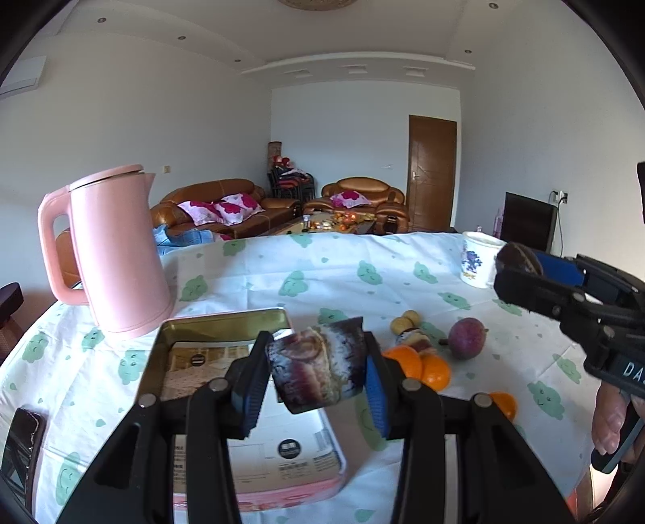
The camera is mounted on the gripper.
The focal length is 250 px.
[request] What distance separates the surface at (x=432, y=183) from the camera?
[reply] 3788 millimeters
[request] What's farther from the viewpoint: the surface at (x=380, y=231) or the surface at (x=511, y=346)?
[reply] the surface at (x=380, y=231)
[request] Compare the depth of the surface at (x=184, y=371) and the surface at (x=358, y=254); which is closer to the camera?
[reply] the surface at (x=184, y=371)
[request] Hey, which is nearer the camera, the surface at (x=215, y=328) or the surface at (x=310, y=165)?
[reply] the surface at (x=215, y=328)
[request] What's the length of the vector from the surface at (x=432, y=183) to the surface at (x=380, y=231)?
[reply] 1695 millimeters
